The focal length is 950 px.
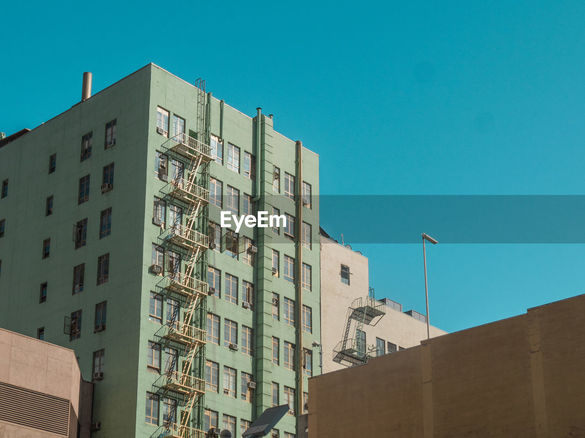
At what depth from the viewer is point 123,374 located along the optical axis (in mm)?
69688

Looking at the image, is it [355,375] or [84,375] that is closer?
[355,375]

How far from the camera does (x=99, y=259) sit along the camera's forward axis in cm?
7544

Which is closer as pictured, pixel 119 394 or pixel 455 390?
pixel 455 390

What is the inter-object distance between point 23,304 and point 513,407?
1808 inches

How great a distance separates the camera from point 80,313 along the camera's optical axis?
74500 mm

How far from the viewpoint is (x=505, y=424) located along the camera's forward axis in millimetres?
47312

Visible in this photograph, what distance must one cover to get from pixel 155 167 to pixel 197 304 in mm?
11435

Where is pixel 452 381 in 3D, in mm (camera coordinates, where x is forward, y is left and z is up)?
(50406, -8468, -8589)

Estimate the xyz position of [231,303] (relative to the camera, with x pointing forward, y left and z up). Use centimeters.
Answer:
(7900, 509, -699)

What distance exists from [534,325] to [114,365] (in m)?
34.6

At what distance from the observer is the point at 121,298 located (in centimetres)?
7244

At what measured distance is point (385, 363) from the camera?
179ft

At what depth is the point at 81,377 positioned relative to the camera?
70250 millimetres

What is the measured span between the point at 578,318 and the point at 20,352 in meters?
32.7

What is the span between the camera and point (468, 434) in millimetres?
48844

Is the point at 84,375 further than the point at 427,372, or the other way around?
the point at 84,375

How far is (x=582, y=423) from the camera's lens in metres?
44.3

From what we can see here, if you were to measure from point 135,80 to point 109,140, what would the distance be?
5441 mm

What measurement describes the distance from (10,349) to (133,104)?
91.3ft

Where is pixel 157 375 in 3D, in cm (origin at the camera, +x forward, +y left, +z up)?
(7088, 1000, -1164)

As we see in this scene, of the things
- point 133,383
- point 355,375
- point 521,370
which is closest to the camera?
point 521,370

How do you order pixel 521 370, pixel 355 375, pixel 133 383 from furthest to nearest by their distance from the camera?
pixel 133 383
pixel 355 375
pixel 521 370
